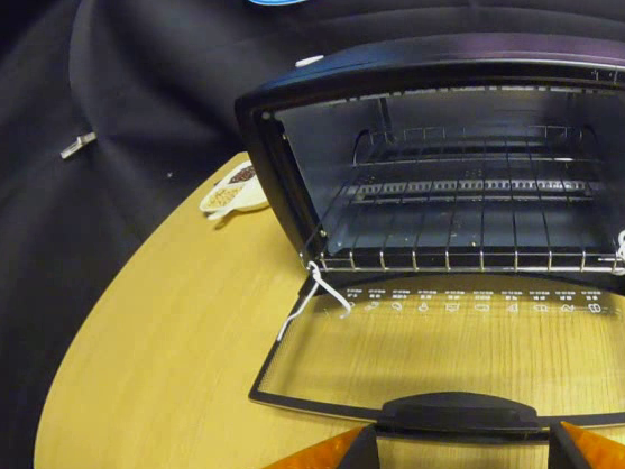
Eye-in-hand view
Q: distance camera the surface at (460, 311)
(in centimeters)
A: 24.3 centimeters.
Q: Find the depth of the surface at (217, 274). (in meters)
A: 0.401 meters.
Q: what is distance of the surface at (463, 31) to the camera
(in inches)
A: 21.3 inches.
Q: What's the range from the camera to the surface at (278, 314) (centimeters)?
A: 31.5 centimeters.
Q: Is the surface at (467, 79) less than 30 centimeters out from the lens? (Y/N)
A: Y.
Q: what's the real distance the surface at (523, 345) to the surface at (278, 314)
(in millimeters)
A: 202 millimeters.
